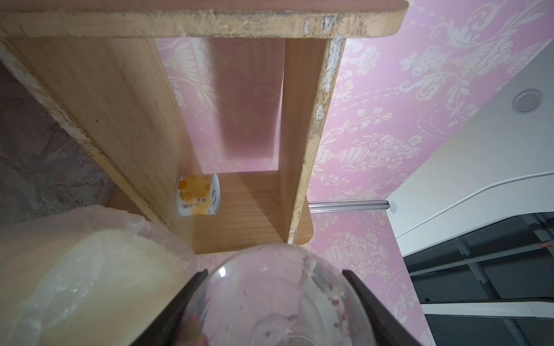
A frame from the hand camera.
<question>what's the real distance the surface at (195, 204) to the surface at (477, 307)
Use millimeters. Just the number.</question>
<answer>2313</answer>
<question>Work out how far the surface at (232, 161) is from the camera's viewpoint. Use millimeters. Just the number.</question>
<answer>577</answer>
<question>Tell me the distance from the viewpoint to the surface at (477, 307). Use millimeters. Just the number.</question>
<answer>1532</answer>
